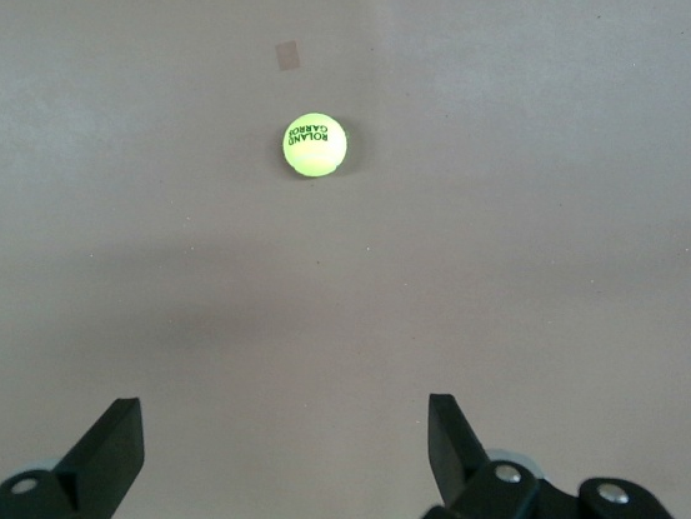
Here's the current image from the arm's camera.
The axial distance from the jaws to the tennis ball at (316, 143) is 14 inches.
